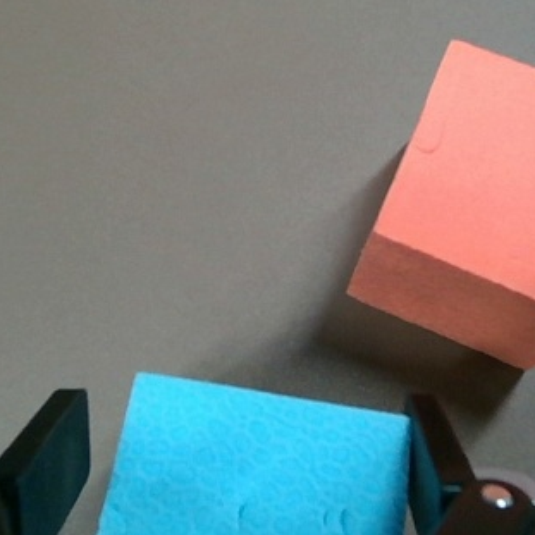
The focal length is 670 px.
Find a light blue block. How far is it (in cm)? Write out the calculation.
Position in the image: (245, 489)
Edge pixels: (110, 481), (402, 528)
Size in pixels = sqrt((402 - 110)**2 + (528 - 481)**2) = 296 px
Actual size ~ 5.8 cm
Depth = focal length * actual size / size in pixels = 670 * 5.8 / 296 = 13.1 cm
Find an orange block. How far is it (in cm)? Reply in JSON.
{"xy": [501, 246], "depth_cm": 15.7}
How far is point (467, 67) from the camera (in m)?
0.177
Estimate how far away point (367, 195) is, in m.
0.227
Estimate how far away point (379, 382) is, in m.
0.201
